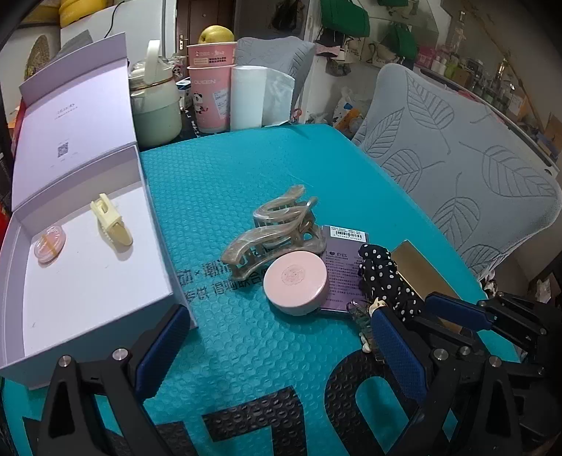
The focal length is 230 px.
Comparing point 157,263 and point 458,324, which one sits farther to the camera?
point 157,263

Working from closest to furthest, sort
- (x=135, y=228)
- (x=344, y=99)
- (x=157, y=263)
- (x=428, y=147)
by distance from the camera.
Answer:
(x=157, y=263), (x=135, y=228), (x=428, y=147), (x=344, y=99)

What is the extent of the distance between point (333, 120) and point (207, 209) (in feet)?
6.594

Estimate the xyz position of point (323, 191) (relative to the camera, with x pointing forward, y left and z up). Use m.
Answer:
(0.279, -0.054, 0.047)

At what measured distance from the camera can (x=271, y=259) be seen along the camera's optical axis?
18.6 centimetres

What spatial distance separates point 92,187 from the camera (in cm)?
21.5

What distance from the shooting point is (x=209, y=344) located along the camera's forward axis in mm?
148

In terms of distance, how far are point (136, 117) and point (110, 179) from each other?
0.126 meters

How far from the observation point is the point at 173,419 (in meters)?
0.101

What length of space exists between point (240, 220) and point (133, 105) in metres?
0.268

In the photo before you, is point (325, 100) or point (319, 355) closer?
point (319, 355)

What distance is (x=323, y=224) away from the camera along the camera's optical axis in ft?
0.794

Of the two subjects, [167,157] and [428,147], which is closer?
[167,157]

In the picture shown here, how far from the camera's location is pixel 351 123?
1.742m

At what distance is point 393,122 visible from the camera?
38.6 centimetres

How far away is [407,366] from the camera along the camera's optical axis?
6.4 centimetres

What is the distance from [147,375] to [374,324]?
0.348 feet

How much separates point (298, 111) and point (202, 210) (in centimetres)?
187.8

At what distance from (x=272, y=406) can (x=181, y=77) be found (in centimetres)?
85.7

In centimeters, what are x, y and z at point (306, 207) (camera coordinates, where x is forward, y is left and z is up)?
(19.1, -2.2, 1.8)

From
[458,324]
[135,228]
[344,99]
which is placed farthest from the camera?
[344,99]

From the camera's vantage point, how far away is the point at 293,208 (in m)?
0.195

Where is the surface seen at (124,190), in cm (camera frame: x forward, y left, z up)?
(24.5, 20.8, 5.4)
